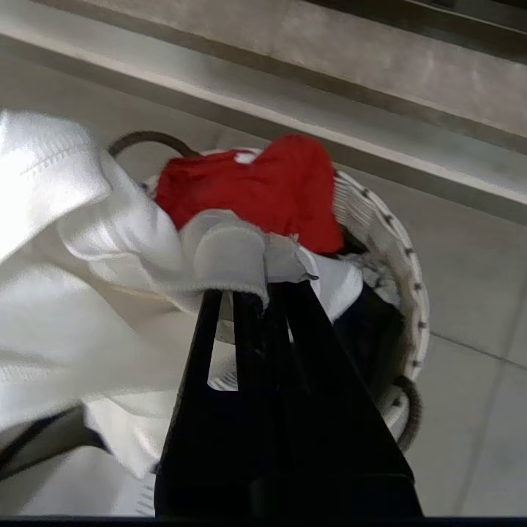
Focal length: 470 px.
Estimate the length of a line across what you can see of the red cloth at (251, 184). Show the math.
Real size ≈ 19.4 cm
Endpoints: (164, 169), (332, 198)
Apparent size = √((332 − 164)² + (198 − 169)²) = 170 px
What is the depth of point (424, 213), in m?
0.845
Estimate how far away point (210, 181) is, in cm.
52.4
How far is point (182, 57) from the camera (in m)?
0.757
